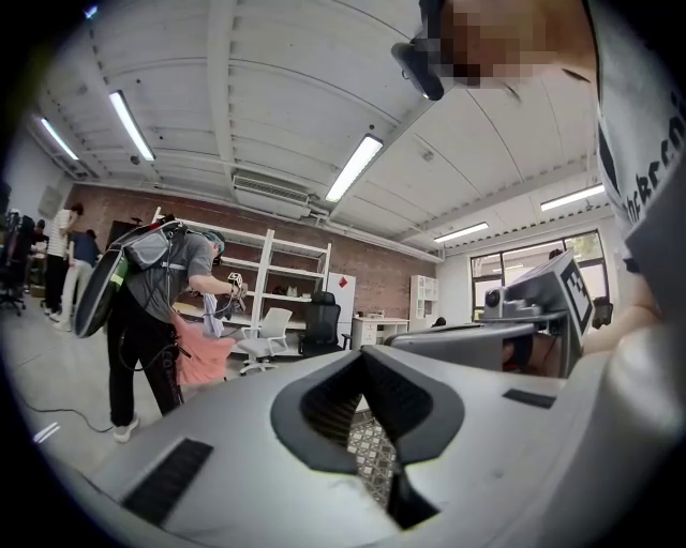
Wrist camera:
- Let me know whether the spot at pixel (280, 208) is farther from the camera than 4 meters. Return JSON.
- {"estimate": false}
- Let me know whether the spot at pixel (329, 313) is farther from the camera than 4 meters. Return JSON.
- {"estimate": false}
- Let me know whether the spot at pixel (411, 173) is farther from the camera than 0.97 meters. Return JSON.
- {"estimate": true}
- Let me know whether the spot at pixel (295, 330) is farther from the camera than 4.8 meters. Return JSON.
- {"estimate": false}
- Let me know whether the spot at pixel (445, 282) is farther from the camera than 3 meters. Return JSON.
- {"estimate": true}
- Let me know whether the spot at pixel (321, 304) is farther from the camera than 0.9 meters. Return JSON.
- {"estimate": true}
